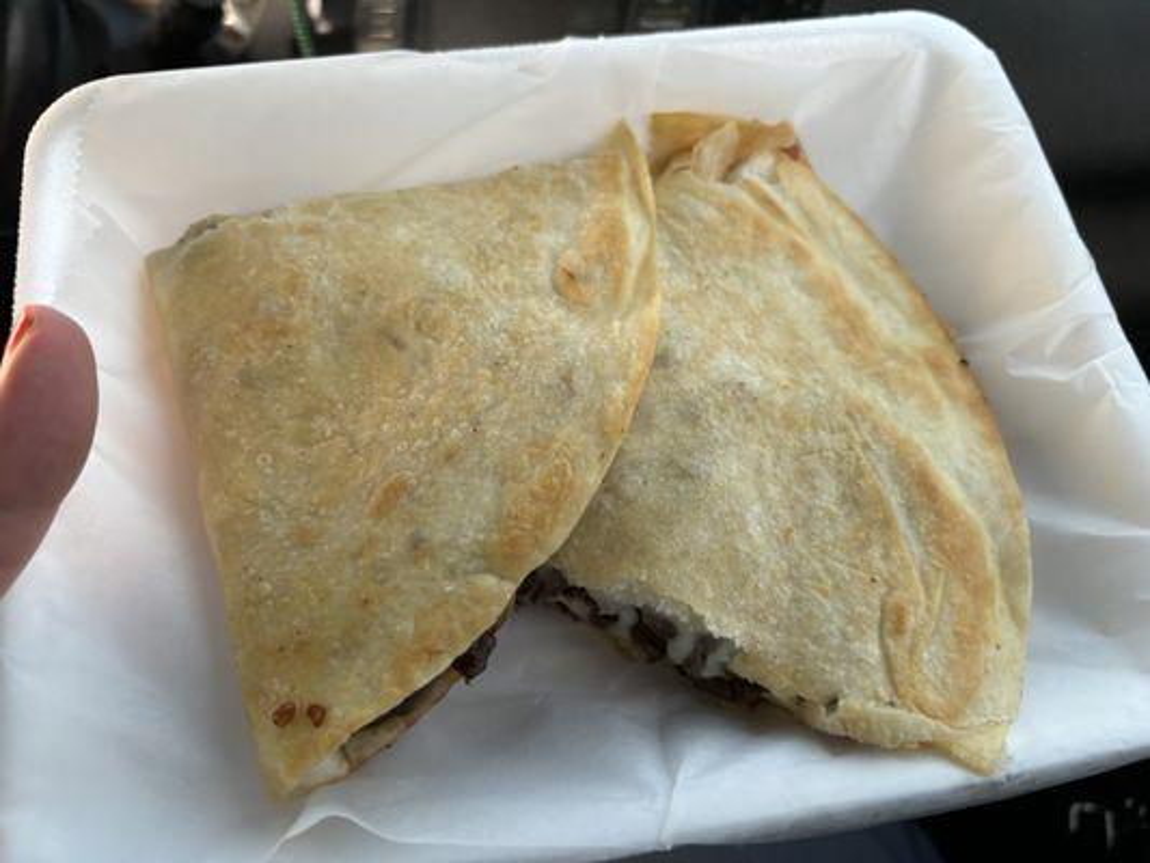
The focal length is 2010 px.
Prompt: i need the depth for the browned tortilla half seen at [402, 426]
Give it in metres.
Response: 0.440 metres

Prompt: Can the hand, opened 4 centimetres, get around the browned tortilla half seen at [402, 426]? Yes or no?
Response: no

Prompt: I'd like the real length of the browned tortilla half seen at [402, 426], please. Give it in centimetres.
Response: 16.0 centimetres

